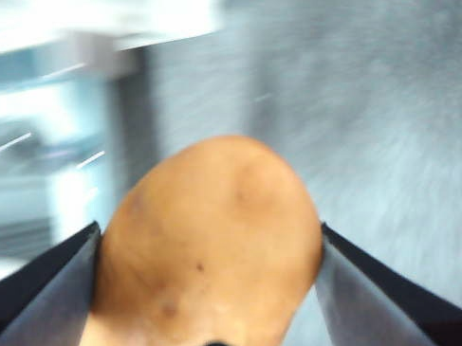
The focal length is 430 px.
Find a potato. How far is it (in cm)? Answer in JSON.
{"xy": [211, 245], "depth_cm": 9.4}
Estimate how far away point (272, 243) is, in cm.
9.8
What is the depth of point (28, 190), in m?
0.293
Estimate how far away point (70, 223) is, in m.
0.281
